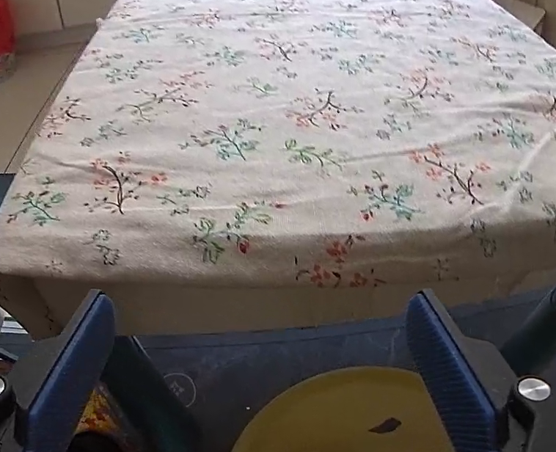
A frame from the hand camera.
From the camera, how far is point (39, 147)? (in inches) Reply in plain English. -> Maybe 11 inches.
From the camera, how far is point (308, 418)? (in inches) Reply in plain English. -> Maybe 15 inches.
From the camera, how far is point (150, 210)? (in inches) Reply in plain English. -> Maybe 9 inches.
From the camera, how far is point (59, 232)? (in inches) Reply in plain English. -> Maybe 9 inches.
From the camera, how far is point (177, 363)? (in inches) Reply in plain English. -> Maybe 25 inches.
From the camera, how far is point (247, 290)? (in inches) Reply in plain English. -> Maybe 9 inches.
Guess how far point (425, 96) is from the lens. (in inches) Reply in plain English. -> About 13 inches.
